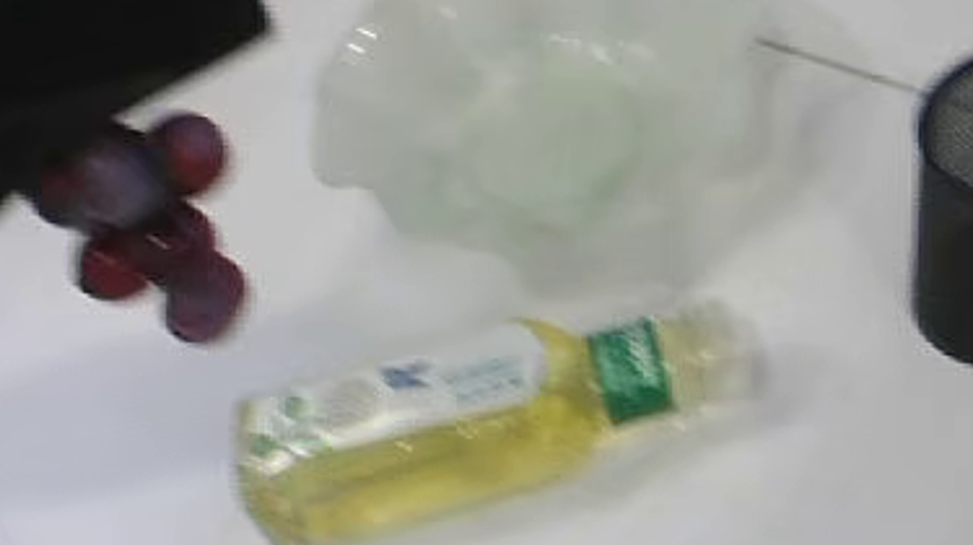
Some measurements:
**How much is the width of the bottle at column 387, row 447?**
approximately 6.6 cm

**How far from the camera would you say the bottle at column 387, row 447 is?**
approximately 50.2 cm

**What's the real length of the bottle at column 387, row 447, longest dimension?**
approximately 20.8 cm

